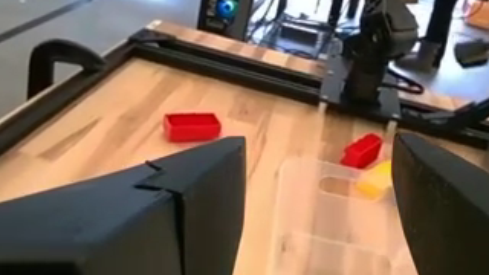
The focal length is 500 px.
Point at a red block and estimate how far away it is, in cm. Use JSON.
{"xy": [188, 127], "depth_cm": 60.0}
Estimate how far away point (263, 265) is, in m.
0.45
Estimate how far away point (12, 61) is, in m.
2.43
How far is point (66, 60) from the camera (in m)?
0.68
